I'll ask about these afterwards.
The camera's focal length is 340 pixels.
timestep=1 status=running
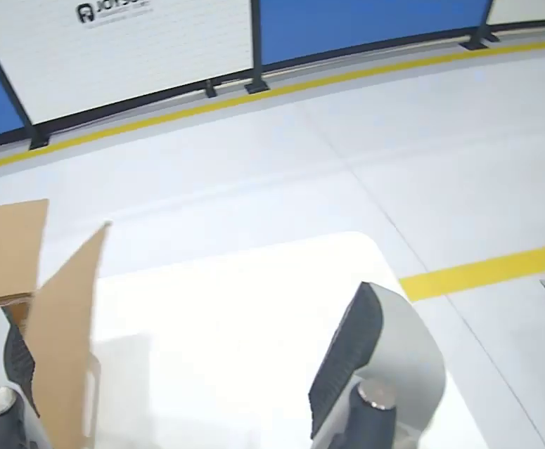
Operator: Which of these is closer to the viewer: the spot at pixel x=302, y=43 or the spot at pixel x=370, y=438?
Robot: the spot at pixel x=370, y=438
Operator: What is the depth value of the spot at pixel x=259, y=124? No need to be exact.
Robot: 7 feet
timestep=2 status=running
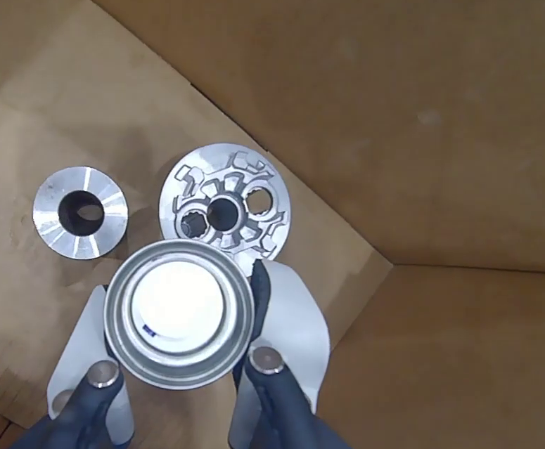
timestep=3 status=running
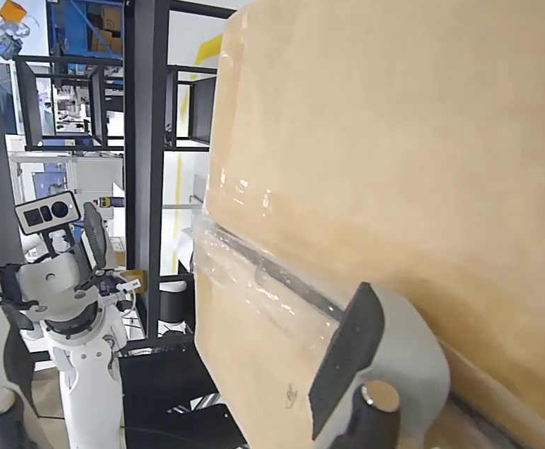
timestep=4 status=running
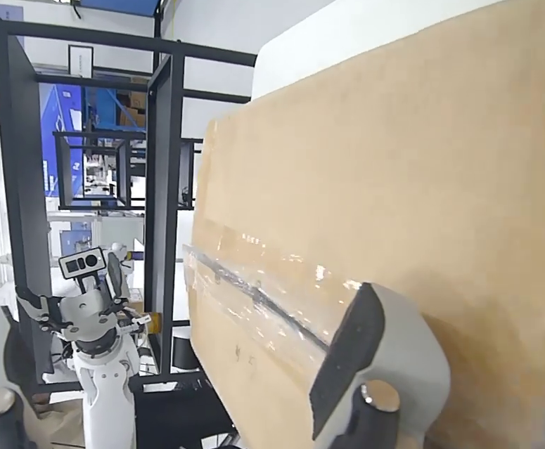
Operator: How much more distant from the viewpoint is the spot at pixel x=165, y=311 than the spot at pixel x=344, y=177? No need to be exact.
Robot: 2 feet
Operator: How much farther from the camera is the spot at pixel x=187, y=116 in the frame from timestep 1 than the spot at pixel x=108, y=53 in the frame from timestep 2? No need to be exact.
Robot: 6 feet
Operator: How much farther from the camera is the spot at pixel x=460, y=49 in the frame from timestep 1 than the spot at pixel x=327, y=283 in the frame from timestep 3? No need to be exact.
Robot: 8 feet
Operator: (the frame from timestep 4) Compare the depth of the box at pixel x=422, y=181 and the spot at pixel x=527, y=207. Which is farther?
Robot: the box at pixel x=422, y=181
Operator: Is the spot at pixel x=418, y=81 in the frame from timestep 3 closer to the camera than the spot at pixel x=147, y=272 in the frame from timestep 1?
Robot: yes
